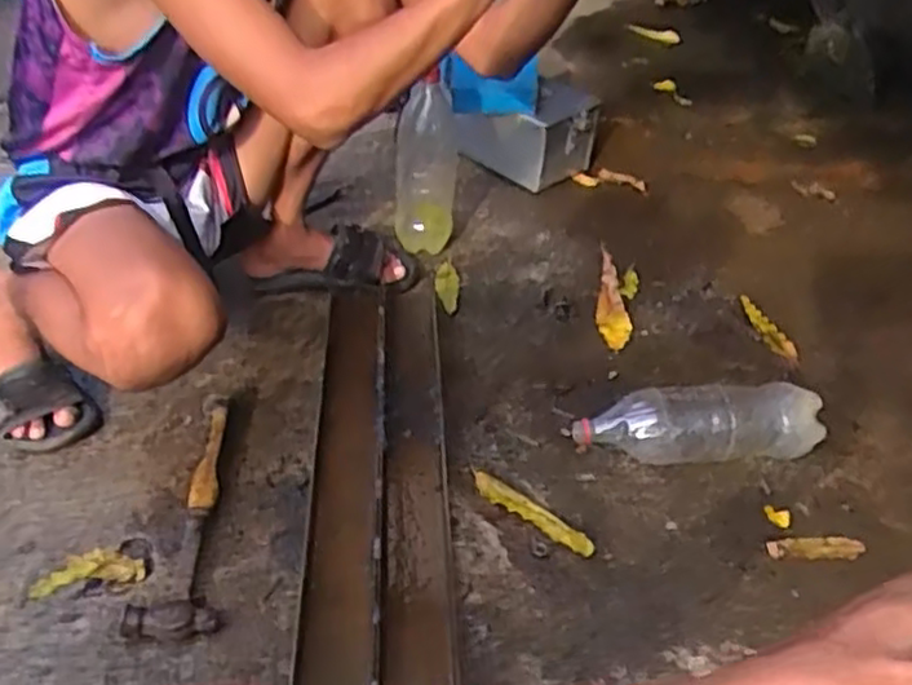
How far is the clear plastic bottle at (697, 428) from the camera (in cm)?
107.4
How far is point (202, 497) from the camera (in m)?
0.943
